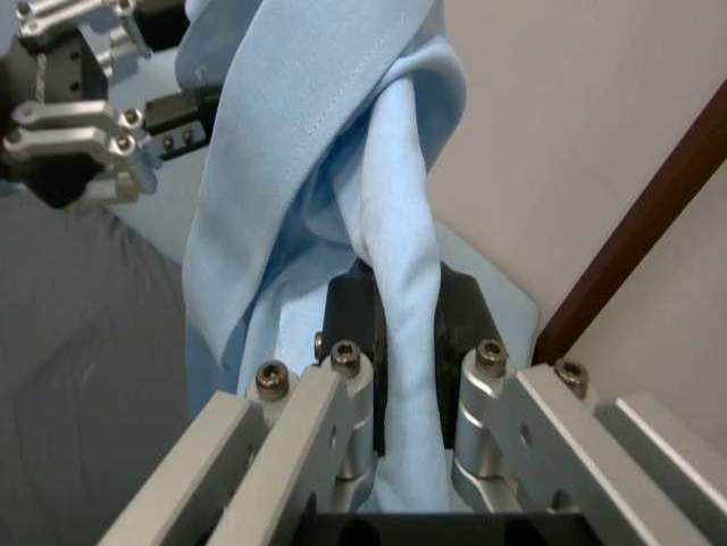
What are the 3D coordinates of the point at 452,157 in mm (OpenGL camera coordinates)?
(171, 163, -681)

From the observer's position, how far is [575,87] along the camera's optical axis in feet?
1.84

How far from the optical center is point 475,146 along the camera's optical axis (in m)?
0.66

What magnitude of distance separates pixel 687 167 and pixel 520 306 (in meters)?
0.29

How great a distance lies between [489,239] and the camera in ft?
2.33

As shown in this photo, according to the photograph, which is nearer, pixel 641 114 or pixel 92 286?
pixel 641 114

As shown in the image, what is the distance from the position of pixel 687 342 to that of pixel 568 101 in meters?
0.37

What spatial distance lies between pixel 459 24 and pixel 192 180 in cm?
58.9

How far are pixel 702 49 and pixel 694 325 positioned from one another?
32.2 centimetres

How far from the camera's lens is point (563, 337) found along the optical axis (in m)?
0.67

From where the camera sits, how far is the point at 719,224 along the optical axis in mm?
538

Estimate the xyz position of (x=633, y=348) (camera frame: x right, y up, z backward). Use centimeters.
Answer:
(49.2, -9.9, -65.8)

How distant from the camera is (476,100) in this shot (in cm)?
62.7

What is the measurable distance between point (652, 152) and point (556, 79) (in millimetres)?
165

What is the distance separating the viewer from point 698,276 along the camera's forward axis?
0.57m

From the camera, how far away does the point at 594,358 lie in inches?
27.35

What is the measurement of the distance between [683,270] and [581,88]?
27.4cm

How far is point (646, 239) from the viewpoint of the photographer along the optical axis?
0.56 metres

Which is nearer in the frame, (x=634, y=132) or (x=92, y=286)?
(x=634, y=132)

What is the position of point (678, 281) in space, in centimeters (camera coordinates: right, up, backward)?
(51.5, -0.7, -58.9)
